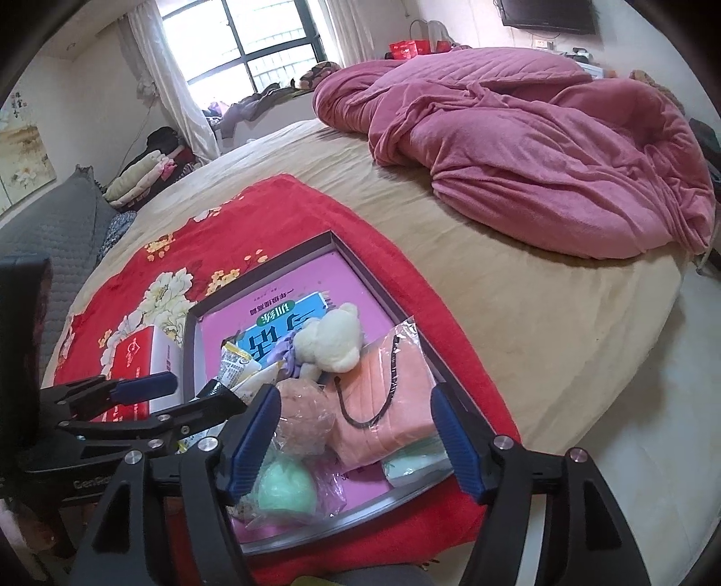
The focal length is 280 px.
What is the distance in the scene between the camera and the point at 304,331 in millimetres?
231

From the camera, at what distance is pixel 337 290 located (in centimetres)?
31.1

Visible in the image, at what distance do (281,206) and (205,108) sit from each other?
293.2 centimetres

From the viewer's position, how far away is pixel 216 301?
33.7 centimetres

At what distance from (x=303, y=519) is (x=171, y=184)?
6.822 feet

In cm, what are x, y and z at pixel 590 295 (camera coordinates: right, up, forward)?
(26.0, 2.3, 22.8)

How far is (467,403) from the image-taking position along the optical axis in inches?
6.81

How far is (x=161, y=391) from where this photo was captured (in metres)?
0.169

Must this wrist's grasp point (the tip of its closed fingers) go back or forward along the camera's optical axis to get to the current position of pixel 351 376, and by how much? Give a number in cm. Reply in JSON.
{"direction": "forward", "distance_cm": 6.9}

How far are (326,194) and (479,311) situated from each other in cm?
38.1

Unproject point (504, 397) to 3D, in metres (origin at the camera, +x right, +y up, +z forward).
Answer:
(0.120, -0.068, 0.197)

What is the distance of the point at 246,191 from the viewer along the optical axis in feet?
2.081

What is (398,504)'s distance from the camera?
138 millimetres

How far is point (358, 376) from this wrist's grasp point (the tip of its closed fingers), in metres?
0.066

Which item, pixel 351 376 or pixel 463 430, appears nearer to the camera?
pixel 463 430

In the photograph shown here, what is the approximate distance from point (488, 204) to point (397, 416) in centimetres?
27.8

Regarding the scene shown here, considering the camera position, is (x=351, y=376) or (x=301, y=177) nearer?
(x=351, y=376)

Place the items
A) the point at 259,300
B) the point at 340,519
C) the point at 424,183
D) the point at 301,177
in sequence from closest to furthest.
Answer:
the point at 340,519
the point at 259,300
the point at 424,183
the point at 301,177

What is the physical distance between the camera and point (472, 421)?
3.41 inches

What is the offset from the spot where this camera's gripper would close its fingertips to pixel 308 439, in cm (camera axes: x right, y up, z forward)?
(-3.2, -4.3, 3.2)

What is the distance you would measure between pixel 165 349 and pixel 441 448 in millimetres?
281

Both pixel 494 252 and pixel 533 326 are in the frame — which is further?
pixel 494 252

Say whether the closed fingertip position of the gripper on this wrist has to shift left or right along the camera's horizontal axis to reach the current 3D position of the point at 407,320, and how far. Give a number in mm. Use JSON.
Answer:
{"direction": "right", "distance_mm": 36}

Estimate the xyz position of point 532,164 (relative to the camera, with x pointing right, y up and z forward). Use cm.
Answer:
(21.7, 18.6, 25.4)

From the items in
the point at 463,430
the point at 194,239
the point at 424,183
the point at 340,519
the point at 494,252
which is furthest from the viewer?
the point at 194,239

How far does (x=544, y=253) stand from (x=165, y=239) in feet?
2.682

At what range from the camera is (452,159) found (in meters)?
0.319
